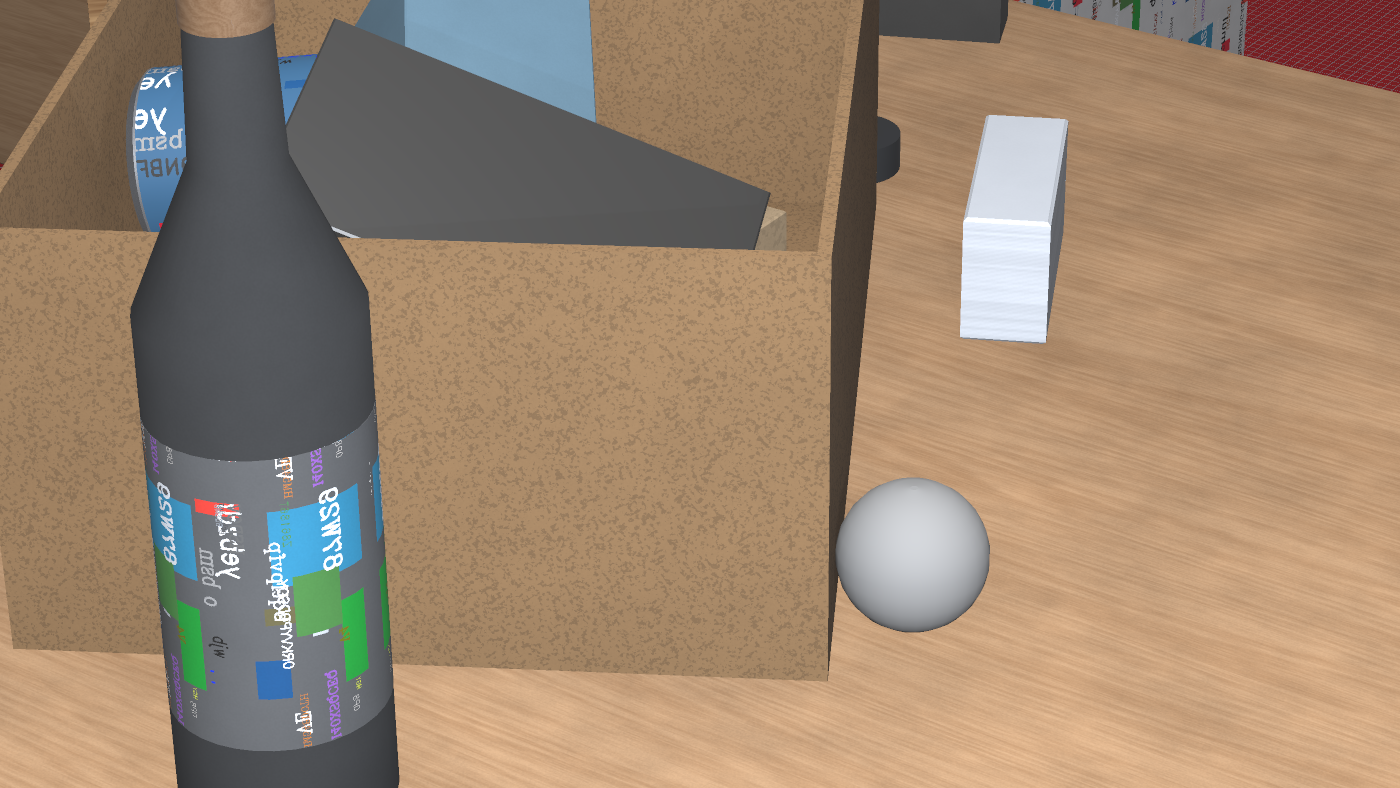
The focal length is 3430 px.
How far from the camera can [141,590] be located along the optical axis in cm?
124.5

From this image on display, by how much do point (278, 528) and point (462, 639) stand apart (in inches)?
6.49

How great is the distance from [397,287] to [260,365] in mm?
120

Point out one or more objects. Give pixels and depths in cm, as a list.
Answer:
- block [1014,229]: 144.0 cm

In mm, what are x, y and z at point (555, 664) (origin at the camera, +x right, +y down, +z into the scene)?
(-52, 98, 1244)

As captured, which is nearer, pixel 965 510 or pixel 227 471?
pixel 227 471

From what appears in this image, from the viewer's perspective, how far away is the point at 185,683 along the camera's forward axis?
3.717ft

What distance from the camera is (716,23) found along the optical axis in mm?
1545

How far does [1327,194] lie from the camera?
1593 millimetres

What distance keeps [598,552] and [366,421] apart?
145 mm

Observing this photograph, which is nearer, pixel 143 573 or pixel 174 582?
pixel 174 582

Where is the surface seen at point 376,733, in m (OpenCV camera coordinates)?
(-0.109, 0.114, 1.152)

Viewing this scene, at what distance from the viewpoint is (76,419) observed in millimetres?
1213

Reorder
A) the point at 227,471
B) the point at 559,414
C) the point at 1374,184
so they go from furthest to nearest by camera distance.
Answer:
the point at 1374,184, the point at 559,414, the point at 227,471

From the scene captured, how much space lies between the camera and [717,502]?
120.6 centimetres

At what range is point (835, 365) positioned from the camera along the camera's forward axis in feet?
3.98

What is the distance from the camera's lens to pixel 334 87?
4.069 feet

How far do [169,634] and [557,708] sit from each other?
158 millimetres
